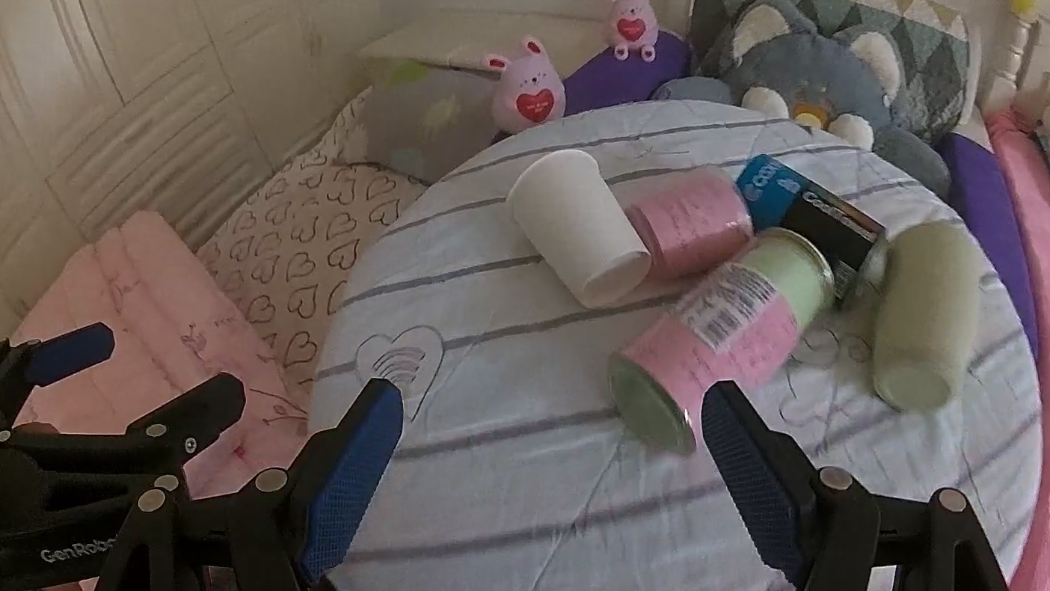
How long is it, the white cup?
A) 10.3cm
B) 21.4cm
Answer:
A
Can you estimate how far the grey-striped white cloth seen at 548,569 is from the white cup seen at 560,201?
A) 21.2cm
B) 72.6cm
C) 39.2cm
Answer:
A
What width must the gripper clear to close on the white cup?
A) 20.3cm
B) 37.5cm
C) 5.9cm
D) 11.0cm
Answer:
C
The grey-striped white cloth is how far from the camera?
A) 9.6cm
B) 39.0cm
C) 19.4cm
D) 4.8cm
Answer:
C
